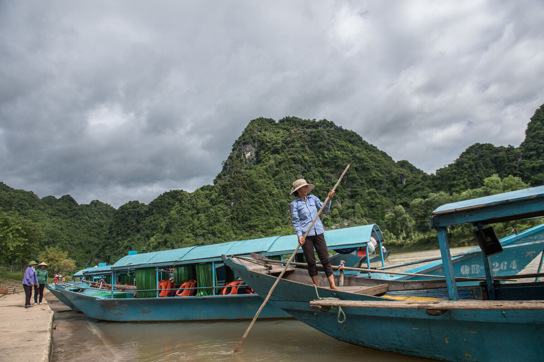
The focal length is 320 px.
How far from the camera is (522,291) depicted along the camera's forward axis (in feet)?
12.2

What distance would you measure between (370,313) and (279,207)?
1666 inches

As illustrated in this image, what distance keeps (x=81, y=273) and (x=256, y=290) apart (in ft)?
40.5

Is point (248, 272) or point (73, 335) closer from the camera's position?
point (248, 272)

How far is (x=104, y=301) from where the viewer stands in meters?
8.84

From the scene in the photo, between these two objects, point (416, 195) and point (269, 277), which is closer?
point (269, 277)

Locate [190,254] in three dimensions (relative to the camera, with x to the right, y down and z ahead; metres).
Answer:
(-2.08, 1.88, 8.03)

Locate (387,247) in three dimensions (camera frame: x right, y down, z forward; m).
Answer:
(12.10, 6.96, 33.19)

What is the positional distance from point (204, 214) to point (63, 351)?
38520mm

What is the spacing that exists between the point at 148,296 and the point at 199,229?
3367 centimetres

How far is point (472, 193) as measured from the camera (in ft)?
91.2

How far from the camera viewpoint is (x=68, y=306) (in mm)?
12422

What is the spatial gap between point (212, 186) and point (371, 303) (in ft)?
164

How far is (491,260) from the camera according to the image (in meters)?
6.21

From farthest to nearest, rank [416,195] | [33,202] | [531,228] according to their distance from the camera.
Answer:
[33,202]
[416,195]
[531,228]

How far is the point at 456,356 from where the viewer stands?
293 centimetres

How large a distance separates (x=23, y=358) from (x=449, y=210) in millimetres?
5059

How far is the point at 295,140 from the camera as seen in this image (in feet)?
194

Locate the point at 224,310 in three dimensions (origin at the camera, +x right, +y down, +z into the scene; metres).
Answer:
(-1.05, 2.86, 6.97)

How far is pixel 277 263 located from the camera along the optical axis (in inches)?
245

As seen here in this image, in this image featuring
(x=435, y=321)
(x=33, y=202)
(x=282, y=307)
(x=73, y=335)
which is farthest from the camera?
(x=33, y=202)

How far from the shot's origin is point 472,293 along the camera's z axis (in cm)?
407
